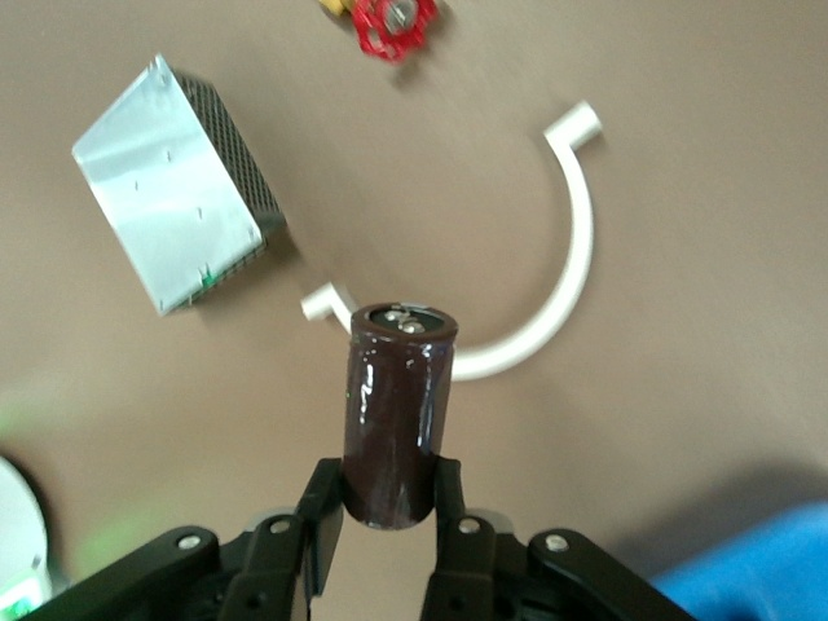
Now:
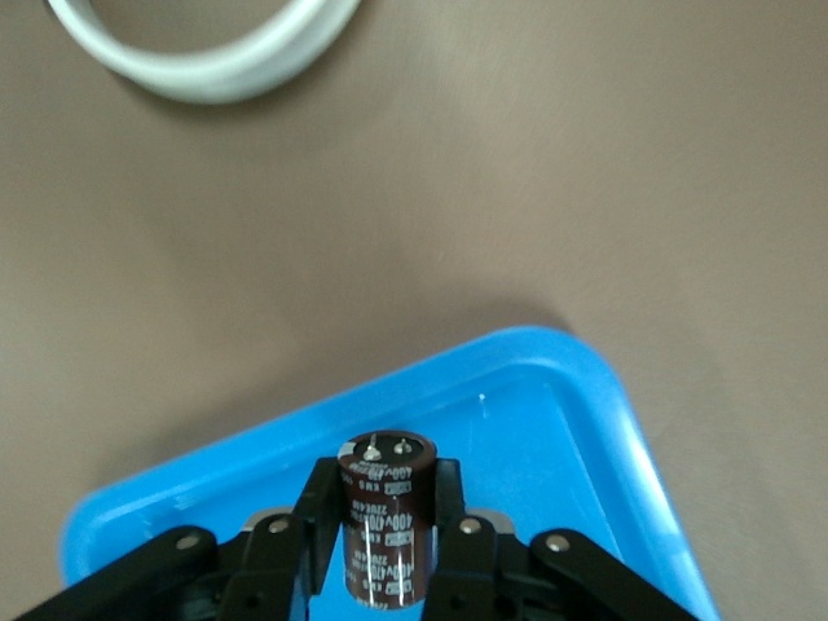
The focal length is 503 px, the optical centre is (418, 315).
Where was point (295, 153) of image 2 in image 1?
[560, 391]
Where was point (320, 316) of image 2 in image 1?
[614, 507]
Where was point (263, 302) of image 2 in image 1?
[562, 504]
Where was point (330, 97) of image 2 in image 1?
[578, 345]
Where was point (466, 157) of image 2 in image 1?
[709, 369]
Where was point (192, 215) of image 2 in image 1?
[485, 450]
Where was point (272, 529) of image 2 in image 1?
on the gripper
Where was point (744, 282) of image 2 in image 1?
out of view
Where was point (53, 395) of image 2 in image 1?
[406, 595]
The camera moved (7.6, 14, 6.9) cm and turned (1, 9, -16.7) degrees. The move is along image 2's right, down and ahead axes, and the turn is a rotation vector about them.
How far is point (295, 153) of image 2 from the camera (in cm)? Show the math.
In image 1: (560, 391)
Lens distortion: small
With the camera's turn undone = (560, 391) rotated by (-1, -9, 16.7) degrees = (451, 423)
Disparity in y = 423 - 153 = 270 px
Pixels from centre = 423 - 315 = 108 px
Depth = (focal length * move down - pixels from centre * move ahead) / disparity = (503 * 14 - 108 * 6.9) / 270 = (7042 - 745.2) / 270 = 6296.8 / 270 = 23.3 cm
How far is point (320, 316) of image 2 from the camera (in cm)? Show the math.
In image 1: (614, 507)
Lens distortion: small
With the camera's turn undone = (614, 507) rotated by (-1, -9, 16.7) degrees = (468, 545)
Disparity in y = 545 - 316 = 229 px
Pixels from centre = 545 - 315 = 230 px
Depth = (focal length * move down - pixels from centre * move ahead) / disparity = (503 * 14 - 230 * 6.9) / 229 = (7042 - 1587) / 229 = 5455 / 229 = 23.8 cm
